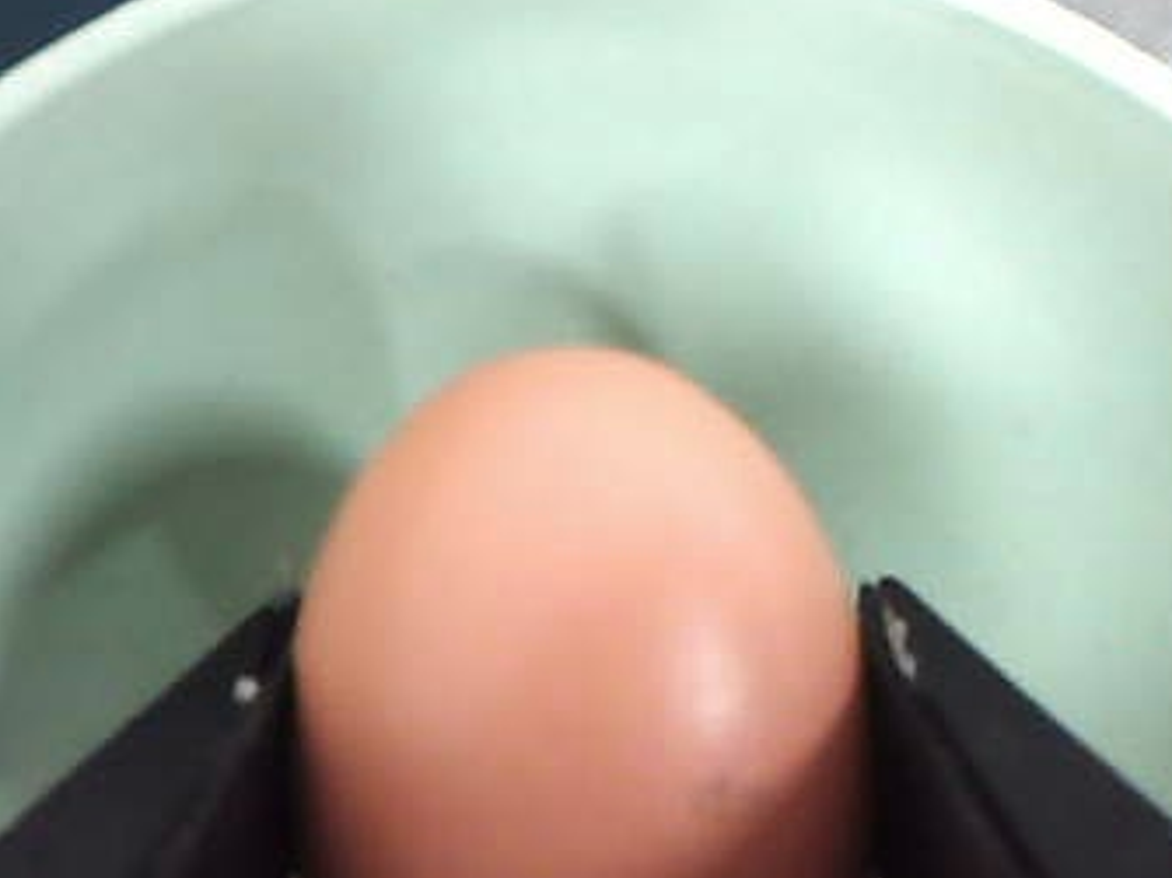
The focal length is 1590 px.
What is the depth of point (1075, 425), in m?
0.139
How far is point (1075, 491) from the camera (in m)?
0.142
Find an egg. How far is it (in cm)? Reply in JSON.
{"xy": [589, 806], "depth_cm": 9.8}
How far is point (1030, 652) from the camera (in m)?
0.148
